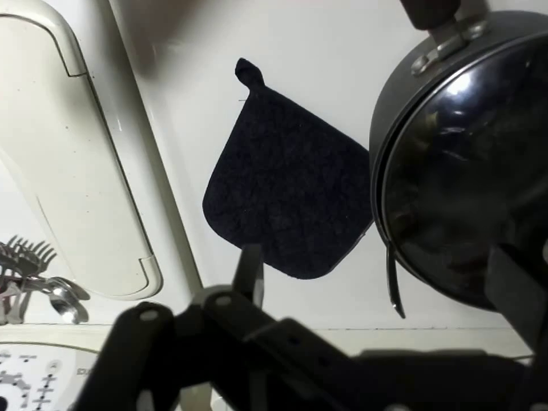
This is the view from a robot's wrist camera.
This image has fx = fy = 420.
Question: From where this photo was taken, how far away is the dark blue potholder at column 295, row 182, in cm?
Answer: 39.5 cm.

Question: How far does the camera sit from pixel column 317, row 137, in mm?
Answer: 370 mm.

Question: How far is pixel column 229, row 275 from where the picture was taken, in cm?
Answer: 48.2 cm.

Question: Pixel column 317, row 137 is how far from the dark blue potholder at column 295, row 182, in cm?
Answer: 5.0 cm.

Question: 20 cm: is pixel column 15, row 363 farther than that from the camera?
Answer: Yes.

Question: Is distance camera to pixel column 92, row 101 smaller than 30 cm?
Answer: No.

